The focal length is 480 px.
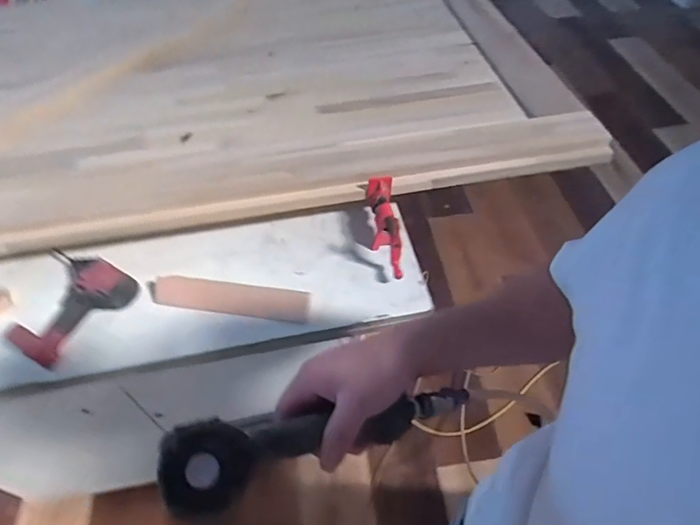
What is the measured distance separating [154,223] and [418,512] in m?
1.000

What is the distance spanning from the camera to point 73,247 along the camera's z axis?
0.894 m

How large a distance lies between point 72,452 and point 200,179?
70.2 centimetres

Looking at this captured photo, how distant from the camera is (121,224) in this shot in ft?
2.861

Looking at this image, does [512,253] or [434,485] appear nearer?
[434,485]

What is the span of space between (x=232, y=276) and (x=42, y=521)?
94.2 cm

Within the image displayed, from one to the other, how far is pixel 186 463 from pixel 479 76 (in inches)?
42.73

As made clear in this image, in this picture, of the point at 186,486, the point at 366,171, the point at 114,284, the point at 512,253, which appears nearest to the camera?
the point at 186,486

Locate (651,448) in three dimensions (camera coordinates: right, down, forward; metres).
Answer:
(0.197, 0.122, 0.310)

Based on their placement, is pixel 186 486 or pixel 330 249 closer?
pixel 186 486

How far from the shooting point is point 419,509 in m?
1.276

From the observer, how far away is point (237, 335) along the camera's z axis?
2.664 ft

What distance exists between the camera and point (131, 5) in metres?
1.636

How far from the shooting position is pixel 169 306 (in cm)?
84.1

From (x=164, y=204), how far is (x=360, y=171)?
0.378 m

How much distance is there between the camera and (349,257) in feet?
2.940

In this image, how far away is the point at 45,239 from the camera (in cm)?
86.6

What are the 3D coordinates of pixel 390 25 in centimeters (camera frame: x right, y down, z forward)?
(11.5, -66.8, 134.2)

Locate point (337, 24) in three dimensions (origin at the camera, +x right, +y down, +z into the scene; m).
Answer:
(-0.037, -0.727, 1.450)

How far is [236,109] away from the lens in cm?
106.3

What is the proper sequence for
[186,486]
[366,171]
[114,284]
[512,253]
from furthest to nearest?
[512,253] > [366,171] > [114,284] > [186,486]

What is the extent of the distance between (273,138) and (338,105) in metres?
0.176

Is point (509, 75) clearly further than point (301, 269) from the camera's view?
Yes
